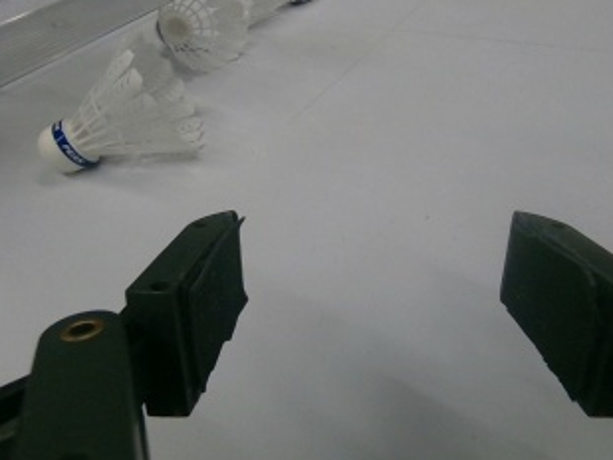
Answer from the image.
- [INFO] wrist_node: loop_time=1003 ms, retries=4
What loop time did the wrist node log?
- The wrist node logged a loop time of 1003 ms.
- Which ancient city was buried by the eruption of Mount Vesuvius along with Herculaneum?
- Pompeii was buried along with Herculaneum when Vesuvius erupted in AD 79.
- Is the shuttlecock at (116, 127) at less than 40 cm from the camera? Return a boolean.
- True
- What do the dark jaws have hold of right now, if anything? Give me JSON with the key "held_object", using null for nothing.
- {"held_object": null}
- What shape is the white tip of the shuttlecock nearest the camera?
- It is rounded, like a small dome.
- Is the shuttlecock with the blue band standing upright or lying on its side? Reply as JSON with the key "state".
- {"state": "lying on its side"}
